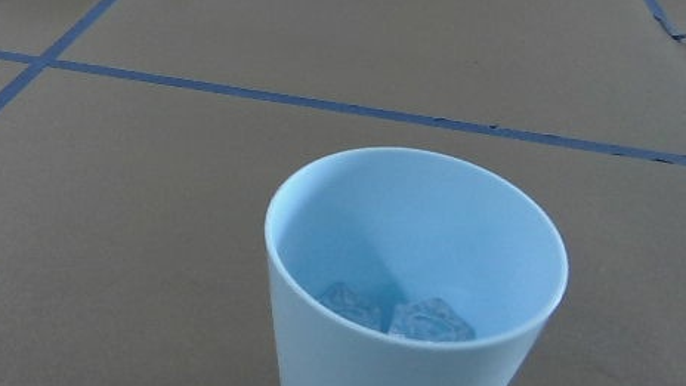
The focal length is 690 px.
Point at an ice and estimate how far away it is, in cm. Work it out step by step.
Position in the image: (428, 320)
Edges: (394, 319), (462, 319)
Size in the image = 462 - 394 = 68 px
Real size ~ 2.1 cm
Depth = focal length * real size / size in the image = 690 * 2.1 / 68 = 21.3 cm
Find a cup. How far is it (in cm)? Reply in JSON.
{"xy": [408, 227], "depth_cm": 21.6}
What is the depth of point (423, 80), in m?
0.424
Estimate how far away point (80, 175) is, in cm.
32.7
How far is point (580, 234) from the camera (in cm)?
31.4
